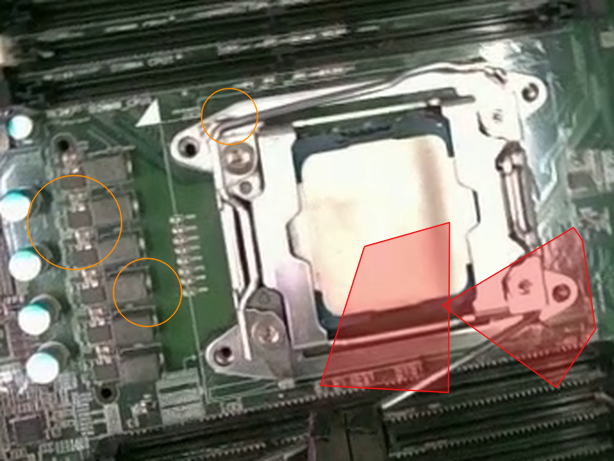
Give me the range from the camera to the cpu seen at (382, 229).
187 millimeters
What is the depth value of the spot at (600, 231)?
201 millimeters
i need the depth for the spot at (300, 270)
187 millimeters
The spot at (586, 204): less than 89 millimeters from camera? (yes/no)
no
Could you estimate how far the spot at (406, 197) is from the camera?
187 millimeters
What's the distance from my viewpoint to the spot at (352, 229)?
187 millimeters
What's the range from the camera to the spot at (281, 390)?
196 millimeters
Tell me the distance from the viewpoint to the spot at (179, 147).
189 millimeters
